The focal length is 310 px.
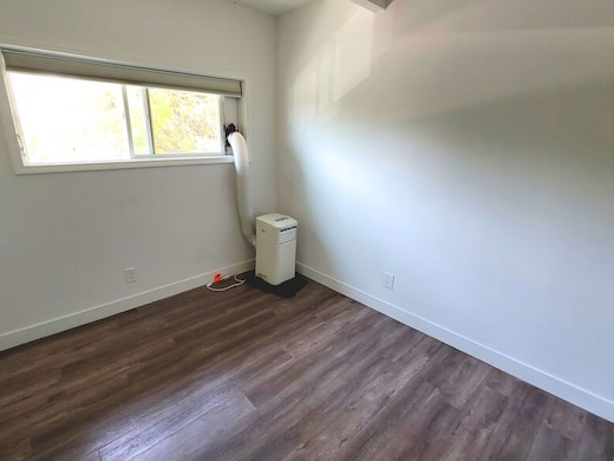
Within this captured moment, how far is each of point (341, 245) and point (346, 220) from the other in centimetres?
24

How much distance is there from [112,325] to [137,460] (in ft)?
3.89

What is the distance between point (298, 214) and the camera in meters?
3.12

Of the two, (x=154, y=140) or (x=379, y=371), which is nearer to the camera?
(x=379, y=371)

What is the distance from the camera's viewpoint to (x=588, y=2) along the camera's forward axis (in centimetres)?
147

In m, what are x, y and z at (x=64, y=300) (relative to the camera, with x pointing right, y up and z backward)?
(-1.75, -0.50, -2.14)

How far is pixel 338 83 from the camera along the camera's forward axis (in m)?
2.47

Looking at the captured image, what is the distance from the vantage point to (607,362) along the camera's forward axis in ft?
5.55

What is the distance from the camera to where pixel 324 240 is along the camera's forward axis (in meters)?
2.93

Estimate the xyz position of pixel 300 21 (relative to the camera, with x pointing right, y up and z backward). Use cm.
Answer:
(-7, 179, -264)

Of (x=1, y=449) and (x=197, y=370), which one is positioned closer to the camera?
(x=1, y=449)

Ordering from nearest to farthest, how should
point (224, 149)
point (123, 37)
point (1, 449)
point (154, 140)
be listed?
point (1, 449), point (123, 37), point (154, 140), point (224, 149)

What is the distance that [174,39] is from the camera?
7.36 ft

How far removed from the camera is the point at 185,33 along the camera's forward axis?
2.29 metres

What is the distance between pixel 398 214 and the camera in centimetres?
234

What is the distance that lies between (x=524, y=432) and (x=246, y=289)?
213 centimetres

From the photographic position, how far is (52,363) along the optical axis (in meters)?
1.88

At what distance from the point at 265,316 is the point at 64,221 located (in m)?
1.58

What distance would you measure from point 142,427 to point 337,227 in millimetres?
1944

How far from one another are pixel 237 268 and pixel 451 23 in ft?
8.48

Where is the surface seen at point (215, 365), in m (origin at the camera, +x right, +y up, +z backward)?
(-0.59, -0.85, -1.95)

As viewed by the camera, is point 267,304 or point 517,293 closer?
point 517,293

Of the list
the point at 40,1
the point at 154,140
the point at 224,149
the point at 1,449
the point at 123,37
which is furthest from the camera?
the point at 224,149
